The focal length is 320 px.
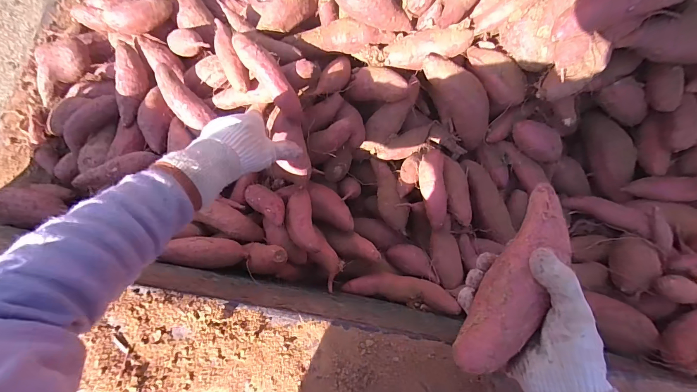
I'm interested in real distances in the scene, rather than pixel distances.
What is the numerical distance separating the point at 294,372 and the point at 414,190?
32.5 cm

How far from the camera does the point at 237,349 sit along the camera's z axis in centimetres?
31.9

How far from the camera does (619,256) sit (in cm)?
51.2

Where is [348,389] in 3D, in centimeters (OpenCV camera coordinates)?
(0.0, 19.4, 32.2)

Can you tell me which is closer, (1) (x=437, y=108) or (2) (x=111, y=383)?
(2) (x=111, y=383)

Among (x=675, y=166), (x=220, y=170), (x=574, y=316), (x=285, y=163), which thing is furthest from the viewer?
(x=675, y=166)

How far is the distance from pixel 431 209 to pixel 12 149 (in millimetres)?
806

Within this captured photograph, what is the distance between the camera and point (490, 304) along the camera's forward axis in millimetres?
285

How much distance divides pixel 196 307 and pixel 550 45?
21.94 inches

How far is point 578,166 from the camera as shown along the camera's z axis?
592 mm

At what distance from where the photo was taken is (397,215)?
0.519m

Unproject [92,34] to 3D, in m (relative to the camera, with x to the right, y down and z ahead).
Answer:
(-0.501, -0.316, 0.629)

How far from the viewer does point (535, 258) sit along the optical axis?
27.1 centimetres

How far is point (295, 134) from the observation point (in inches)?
19.74

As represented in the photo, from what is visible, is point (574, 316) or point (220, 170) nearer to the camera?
point (574, 316)

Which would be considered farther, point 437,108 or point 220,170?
point 437,108

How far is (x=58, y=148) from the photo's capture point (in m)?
0.623

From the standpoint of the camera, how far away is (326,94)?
521 mm

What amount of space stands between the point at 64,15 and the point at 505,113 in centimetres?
90.7

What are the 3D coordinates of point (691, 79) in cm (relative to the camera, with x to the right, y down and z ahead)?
(54.5, -18.5, 50.9)

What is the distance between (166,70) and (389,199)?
0.414 metres

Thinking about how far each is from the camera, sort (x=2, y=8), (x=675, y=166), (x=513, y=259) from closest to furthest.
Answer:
(x=513, y=259), (x=675, y=166), (x=2, y=8)

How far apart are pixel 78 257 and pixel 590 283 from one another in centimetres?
65.4
